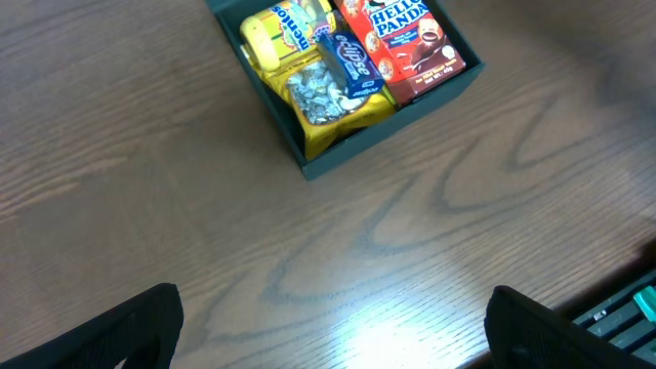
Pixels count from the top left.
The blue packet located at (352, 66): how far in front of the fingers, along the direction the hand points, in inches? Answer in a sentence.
The forward offset of the blue packet located at (352, 66) from the gripper's fingertips along the approach axis is 11.0 inches.

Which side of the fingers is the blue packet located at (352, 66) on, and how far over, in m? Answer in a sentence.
I need to move sideways to line up with the blue packet located at (352, 66), and the move is 0.021 meters to the right.

